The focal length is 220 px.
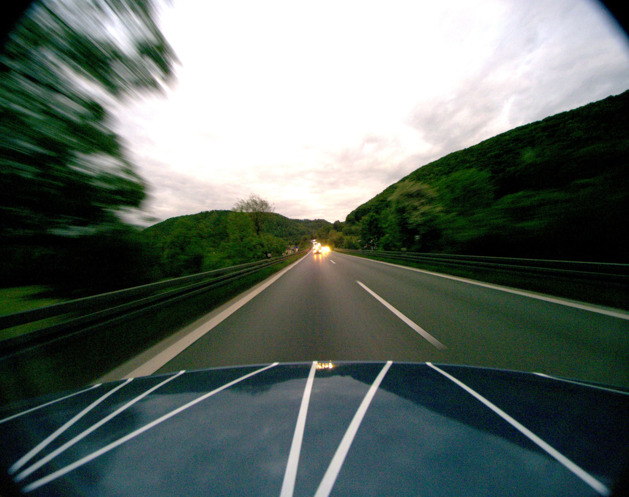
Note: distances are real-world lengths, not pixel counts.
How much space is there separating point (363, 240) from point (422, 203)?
92.0 feet

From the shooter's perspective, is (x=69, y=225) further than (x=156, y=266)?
No

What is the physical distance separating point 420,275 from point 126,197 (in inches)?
595

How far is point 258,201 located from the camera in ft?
169

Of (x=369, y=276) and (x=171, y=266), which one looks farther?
(x=171, y=266)

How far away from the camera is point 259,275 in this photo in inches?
464

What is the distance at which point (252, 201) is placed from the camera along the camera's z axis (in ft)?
143

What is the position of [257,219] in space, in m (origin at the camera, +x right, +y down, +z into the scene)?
(-11.95, -6.56, 45.53)

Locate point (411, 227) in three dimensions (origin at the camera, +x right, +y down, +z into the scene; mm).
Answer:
(10454, -2551, 24075)

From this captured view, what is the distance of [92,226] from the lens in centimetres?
841

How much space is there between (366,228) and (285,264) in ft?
113

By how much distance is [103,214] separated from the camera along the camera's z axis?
8926 mm

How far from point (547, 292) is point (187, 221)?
90.5 m

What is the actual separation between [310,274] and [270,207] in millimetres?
32881

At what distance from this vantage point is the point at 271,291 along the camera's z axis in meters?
8.94

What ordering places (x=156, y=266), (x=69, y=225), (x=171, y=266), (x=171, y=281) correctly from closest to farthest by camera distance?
(x=69, y=225) < (x=156, y=266) < (x=171, y=281) < (x=171, y=266)

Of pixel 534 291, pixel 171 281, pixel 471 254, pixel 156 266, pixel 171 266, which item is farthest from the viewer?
pixel 171 266

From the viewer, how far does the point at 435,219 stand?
20246 millimetres

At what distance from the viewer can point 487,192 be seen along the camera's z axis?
26116 mm

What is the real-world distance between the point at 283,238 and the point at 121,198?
56440 millimetres

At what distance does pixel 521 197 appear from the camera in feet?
50.2

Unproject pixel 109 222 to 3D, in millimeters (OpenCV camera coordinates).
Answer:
(-8495, -1157, 9100)

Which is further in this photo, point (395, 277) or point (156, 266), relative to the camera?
point (156, 266)
